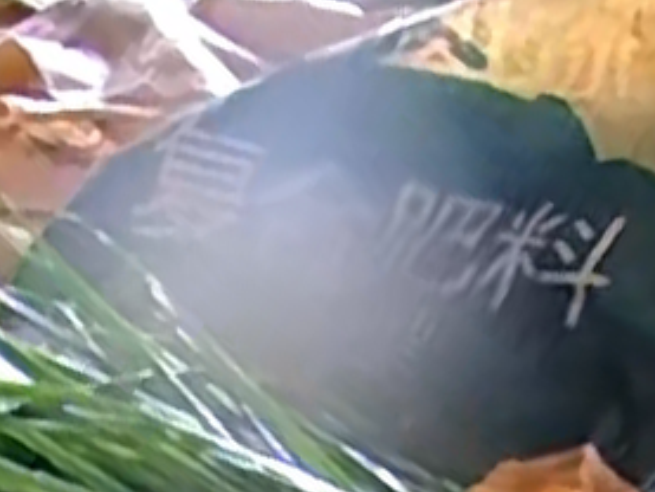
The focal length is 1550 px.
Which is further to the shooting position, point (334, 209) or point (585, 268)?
point (334, 209)

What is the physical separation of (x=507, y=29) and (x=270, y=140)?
6.34 inches

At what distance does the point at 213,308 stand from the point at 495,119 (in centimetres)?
21.4

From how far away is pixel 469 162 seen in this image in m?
0.90

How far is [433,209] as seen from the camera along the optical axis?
91.3cm

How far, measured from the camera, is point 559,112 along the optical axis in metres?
0.88

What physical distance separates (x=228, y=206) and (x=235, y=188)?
13 millimetres

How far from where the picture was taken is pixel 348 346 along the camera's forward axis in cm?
89.9

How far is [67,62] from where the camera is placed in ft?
5.53

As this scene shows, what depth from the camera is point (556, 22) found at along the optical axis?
86.1 cm

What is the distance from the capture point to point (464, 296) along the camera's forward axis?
0.87 meters

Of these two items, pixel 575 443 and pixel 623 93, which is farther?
pixel 623 93

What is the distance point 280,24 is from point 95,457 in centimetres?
103.2

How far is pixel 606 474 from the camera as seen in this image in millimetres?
756

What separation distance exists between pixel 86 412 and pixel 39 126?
875 millimetres

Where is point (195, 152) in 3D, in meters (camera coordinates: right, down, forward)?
(-0.080, -0.057, 0.957)

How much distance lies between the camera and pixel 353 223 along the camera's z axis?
93.6 cm

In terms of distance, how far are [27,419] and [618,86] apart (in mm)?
397

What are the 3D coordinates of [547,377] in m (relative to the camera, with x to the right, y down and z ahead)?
(0.116, 0.069, 0.816)

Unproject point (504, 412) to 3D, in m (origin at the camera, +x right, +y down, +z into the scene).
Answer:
(0.094, 0.088, 0.820)
